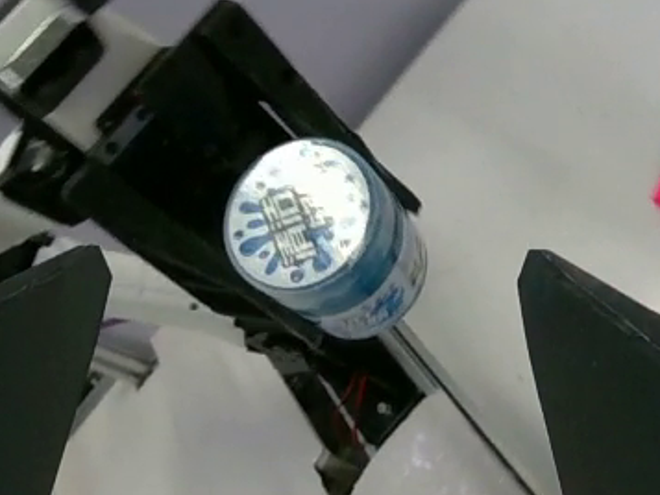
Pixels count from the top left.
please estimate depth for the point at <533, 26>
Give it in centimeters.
77.2 cm
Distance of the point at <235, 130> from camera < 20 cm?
no
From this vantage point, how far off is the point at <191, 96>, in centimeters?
32.4 cm
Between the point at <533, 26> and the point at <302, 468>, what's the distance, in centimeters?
52.1 cm
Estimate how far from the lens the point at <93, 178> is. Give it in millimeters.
299 mm
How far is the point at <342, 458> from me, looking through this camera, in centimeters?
70.2 cm
